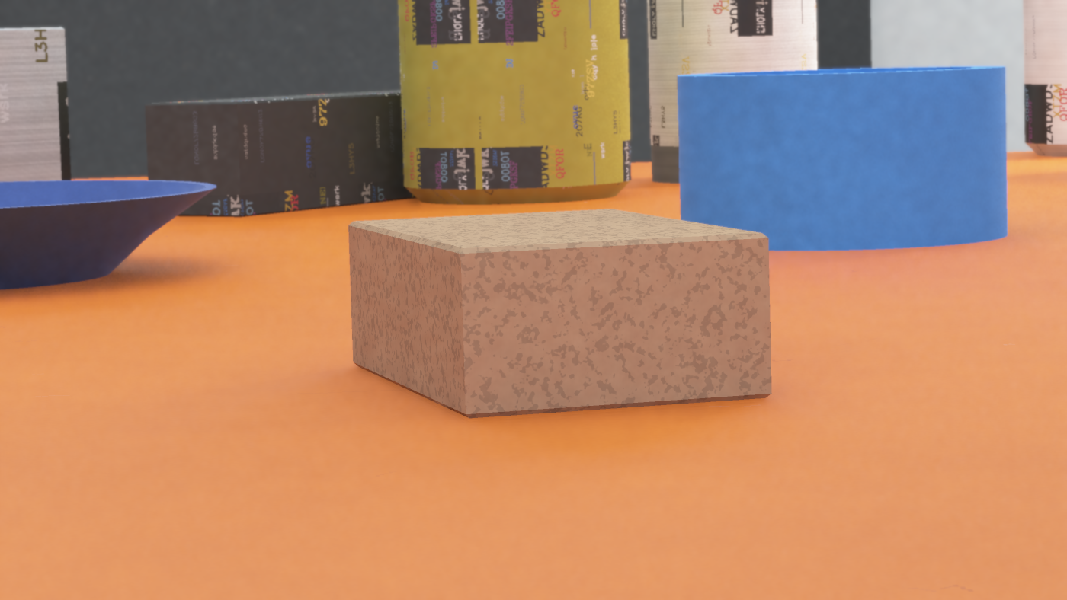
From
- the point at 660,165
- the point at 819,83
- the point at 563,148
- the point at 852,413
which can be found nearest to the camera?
the point at 852,413

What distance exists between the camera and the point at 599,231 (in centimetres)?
46.8

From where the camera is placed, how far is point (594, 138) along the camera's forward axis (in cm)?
101.6

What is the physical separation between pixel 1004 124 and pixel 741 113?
7.9 centimetres

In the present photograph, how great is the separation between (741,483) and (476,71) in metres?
0.646

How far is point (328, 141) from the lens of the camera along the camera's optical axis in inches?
40.24

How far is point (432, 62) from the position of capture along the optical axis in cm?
101.4

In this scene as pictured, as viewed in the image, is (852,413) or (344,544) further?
(852,413)

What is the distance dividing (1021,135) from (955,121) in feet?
8.653

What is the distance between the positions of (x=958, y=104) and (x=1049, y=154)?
509 millimetres

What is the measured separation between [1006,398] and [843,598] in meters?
0.160

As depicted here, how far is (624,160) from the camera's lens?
103.3 centimetres

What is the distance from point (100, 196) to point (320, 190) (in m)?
0.225

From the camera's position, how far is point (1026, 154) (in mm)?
1289

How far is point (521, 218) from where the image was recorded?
0.506m

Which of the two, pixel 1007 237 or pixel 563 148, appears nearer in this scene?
pixel 1007 237

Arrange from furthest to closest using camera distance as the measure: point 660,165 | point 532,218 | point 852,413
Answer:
1. point 660,165
2. point 532,218
3. point 852,413

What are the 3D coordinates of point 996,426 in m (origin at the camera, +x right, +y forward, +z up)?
(0.069, 0.416, -0.019)

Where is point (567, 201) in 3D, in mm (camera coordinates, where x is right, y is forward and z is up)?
(12, 1018, 36)

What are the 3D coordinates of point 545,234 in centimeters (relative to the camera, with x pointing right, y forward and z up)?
(0.2, 46.3, 1.1)

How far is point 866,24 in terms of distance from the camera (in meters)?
3.301

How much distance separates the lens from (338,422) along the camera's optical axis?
17.34 inches
